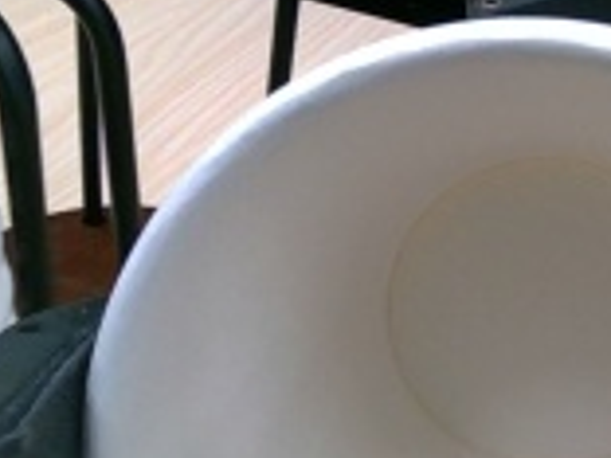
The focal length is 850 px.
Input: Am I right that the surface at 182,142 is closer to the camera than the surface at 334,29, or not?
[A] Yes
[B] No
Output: A
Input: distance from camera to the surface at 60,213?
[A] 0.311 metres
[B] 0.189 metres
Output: A
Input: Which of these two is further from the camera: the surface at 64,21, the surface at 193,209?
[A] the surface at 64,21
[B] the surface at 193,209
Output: A
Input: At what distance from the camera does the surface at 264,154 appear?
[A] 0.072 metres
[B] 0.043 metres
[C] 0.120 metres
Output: A
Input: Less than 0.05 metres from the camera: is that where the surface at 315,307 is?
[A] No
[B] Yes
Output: A
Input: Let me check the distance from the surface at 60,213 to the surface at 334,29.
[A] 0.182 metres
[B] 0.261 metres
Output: B
